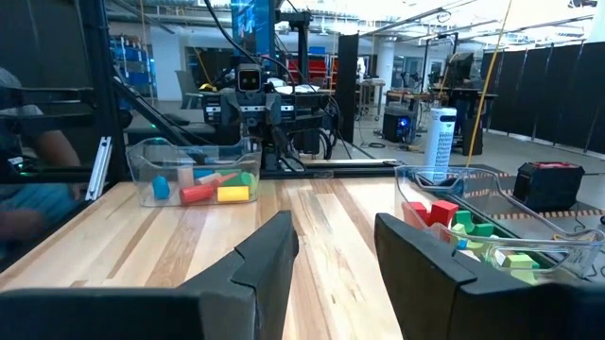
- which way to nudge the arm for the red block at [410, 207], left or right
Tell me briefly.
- My answer: right.
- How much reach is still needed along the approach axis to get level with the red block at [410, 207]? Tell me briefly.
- About 339 millimeters.
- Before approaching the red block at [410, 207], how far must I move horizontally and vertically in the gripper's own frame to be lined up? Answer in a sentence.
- Move the gripper 153 millimeters right and 166 millimeters down.
